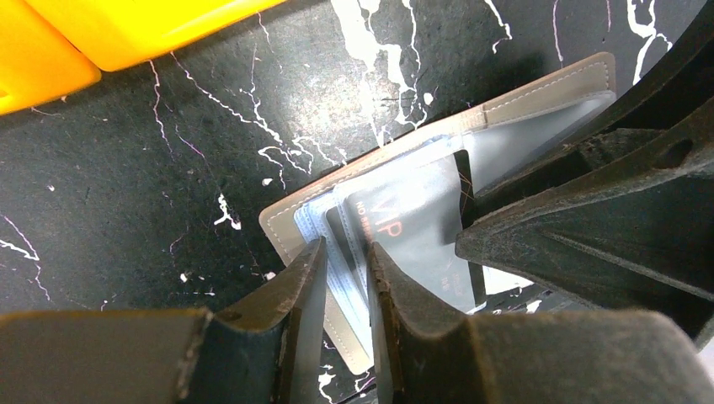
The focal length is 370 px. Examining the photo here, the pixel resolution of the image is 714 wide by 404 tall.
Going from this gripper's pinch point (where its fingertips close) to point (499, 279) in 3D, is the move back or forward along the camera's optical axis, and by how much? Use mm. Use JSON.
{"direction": "forward", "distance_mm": 39}

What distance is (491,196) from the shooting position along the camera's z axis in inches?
6.11

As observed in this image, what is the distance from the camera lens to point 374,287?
10.4cm

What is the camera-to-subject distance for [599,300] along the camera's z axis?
12.5cm

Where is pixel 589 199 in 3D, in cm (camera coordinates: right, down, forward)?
(7.1, -0.2, 10.8)

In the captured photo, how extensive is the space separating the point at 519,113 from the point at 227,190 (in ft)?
0.411

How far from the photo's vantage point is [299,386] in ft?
0.247

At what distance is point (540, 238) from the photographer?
12.9 cm

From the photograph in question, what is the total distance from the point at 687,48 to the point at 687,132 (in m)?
0.039

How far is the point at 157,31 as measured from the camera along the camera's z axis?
7.7 cm

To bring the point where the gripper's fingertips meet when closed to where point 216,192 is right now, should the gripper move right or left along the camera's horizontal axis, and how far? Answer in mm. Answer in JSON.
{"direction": "left", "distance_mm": 47}

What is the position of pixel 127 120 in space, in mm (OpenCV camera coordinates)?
(-71, -27, 114)

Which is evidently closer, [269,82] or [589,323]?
[589,323]

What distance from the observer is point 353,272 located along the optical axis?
159 mm

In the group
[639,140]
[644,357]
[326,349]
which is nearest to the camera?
[644,357]

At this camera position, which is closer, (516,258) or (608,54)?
(516,258)

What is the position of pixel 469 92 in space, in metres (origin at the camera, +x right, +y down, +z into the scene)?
(0.050, -0.048, 0.152)

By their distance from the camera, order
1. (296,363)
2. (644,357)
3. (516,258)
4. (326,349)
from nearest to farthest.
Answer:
(644,357) < (296,363) < (516,258) < (326,349)

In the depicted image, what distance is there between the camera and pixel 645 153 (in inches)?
3.93

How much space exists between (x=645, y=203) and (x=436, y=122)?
0.076 meters

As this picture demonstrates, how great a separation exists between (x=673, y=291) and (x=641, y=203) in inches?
1.37

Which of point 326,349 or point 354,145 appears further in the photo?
point 326,349

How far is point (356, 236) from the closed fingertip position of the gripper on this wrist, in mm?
8

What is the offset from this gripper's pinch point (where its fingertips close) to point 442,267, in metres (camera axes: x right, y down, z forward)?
(0.045, 0.011, 0.020)

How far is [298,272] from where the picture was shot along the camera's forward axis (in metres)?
0.108

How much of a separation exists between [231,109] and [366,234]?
2.80 inches

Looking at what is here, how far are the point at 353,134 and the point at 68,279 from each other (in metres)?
0.115
